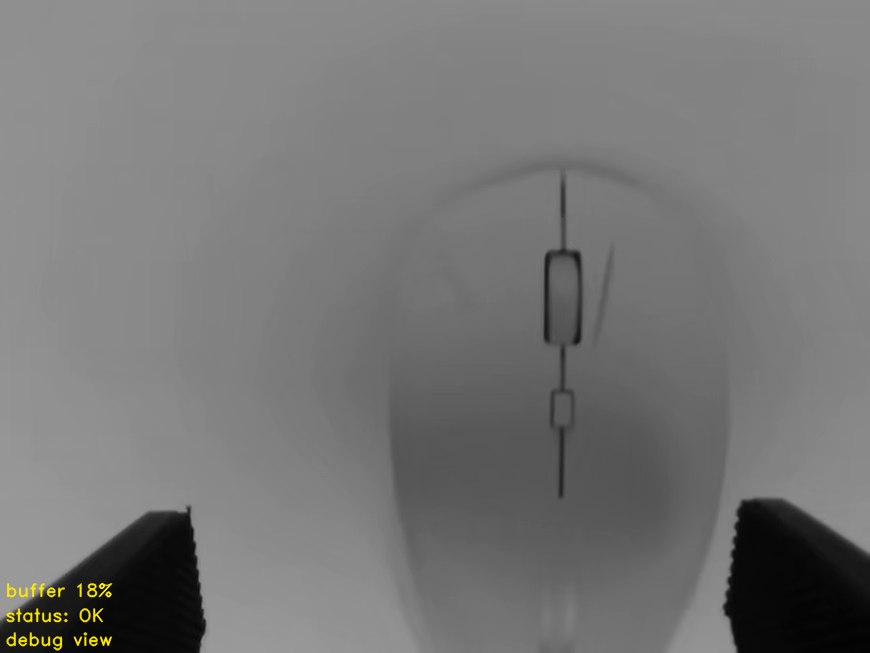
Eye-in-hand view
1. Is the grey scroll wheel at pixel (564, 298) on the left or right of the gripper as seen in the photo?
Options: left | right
right
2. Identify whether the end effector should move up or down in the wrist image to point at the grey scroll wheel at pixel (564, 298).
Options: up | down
up
